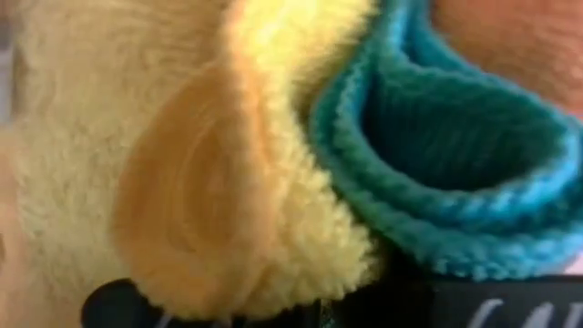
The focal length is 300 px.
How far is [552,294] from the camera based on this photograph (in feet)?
0.117

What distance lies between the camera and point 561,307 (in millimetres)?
36

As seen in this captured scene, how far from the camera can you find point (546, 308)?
3.6cm

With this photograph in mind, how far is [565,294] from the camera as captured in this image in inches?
1.40

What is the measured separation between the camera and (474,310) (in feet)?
0.119

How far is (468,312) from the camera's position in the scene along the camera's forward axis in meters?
0.037

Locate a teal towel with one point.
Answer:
[455,173]

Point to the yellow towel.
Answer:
(182, 164)

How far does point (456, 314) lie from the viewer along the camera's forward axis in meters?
0.037

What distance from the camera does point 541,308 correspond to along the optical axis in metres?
0.036
